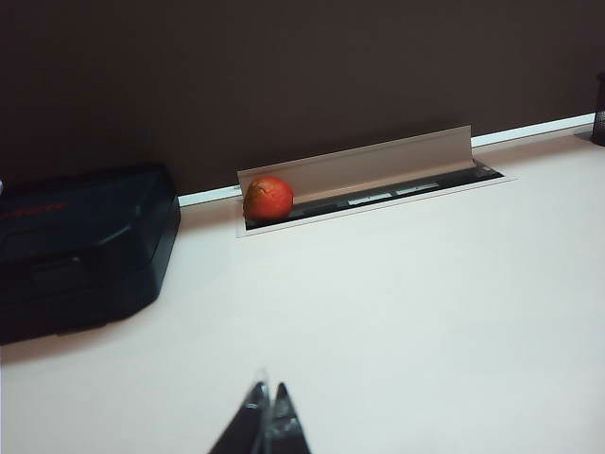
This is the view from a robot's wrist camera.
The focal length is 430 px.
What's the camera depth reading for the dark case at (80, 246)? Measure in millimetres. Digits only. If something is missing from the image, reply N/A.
396

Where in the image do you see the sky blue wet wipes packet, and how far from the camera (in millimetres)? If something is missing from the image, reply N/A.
N/A

